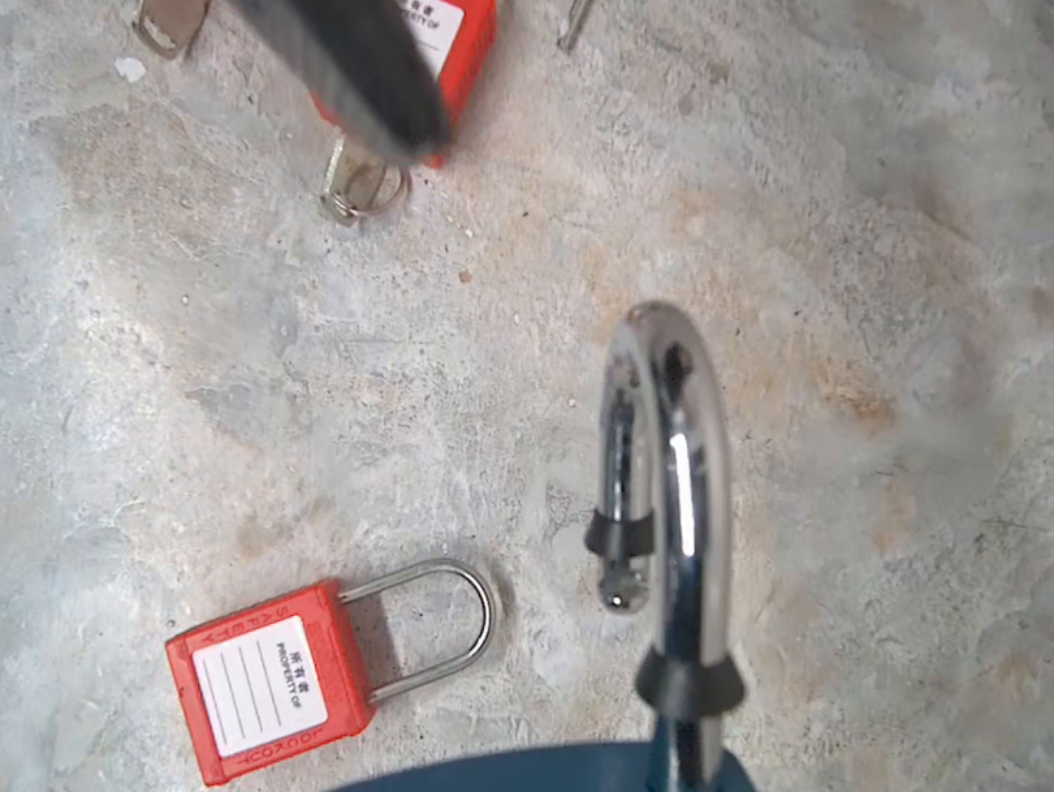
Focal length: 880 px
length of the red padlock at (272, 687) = 8.9 cm
